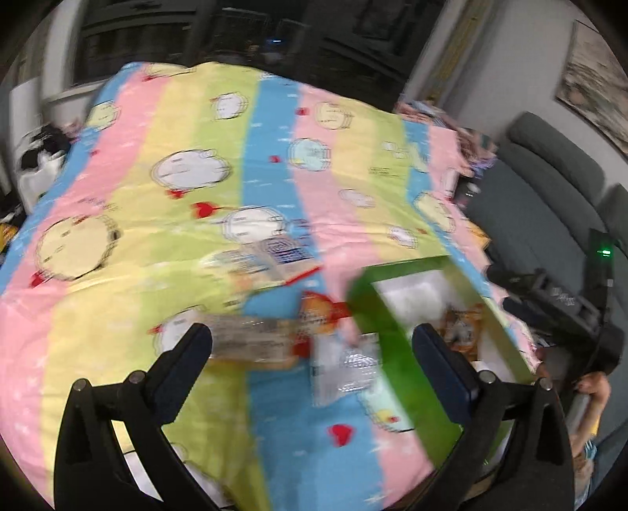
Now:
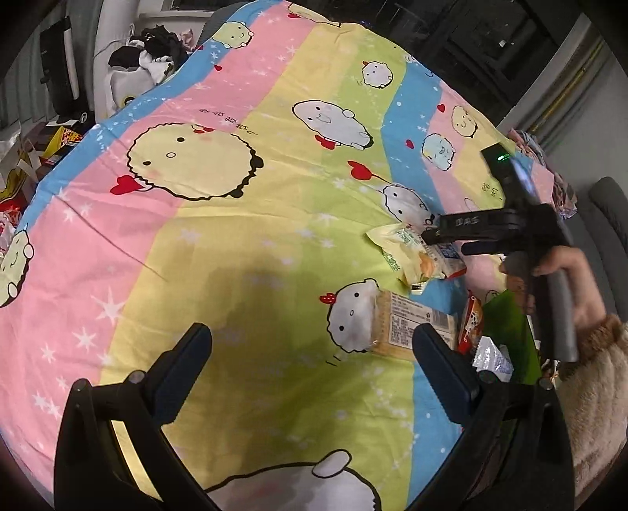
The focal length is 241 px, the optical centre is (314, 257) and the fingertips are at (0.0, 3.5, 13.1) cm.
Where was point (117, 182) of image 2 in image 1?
[32, 279]
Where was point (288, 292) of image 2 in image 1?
[132, 330]
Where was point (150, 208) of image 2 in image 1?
[50, 292]
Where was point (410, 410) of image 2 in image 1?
[242, 415]
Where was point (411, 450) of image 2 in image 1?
[258, 451]
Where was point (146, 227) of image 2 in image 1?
[49, 306]
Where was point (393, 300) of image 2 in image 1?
[208, 320]
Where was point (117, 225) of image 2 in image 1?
[34, 309]
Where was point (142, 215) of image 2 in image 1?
[47, 299]
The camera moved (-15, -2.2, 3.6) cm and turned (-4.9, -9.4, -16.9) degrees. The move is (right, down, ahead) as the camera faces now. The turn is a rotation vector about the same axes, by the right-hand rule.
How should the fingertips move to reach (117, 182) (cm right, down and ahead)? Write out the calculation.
Same point in image 1: (32, 279)
Lens distortion: too large to triangulate
Depth: about 15.5 cm
Right of the camera: about -17.8 cm
Down from the camera: about -6.7 cm
From the fingertips = (right, down, depth) - fingertips = (-17.8, -6.7, 15.5) - (0.0, 3.5, 13.1) = (-17.8, -10.2, 2.4) cm
Would the fingertips close on that exact spot? no
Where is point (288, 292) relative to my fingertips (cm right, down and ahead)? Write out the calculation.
Same point in image 1: (132, 330)
Lens distortion: too large to triangulate
Depth: about 18.6 cm
Right of the camera = (x - centre x) * depth / focal length = (288 - 314) * 18.6 / 241 = -2.0 cm
Down from the camera = (y - centre y) * depth / focal length = (292 - 257) * 18.6 / 241 = 2.7 cm
From the fingertips = (right, down, depth) - fingertips = (-2.0, 2.7, 18.6) - (0.0, 3.5, 13.1) = (-2.0, -0.8, 5.5) cm
Would the fingertips close on that exact spot? no
